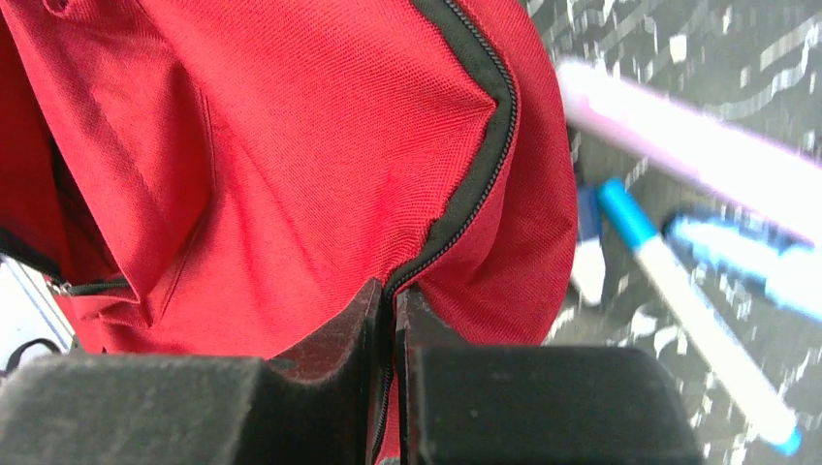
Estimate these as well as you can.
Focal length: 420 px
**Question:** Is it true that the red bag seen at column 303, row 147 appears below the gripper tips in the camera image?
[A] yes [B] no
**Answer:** B

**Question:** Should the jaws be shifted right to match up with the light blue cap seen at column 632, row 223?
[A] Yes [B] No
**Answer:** A

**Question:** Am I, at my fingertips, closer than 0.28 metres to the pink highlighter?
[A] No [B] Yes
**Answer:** B

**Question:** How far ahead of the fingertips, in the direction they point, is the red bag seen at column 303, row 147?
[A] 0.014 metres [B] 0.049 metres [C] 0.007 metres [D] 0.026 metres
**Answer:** B

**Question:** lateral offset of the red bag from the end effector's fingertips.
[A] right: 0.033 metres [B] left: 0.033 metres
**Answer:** B

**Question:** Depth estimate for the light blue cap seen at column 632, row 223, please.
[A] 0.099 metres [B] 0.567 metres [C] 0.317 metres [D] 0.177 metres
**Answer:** D

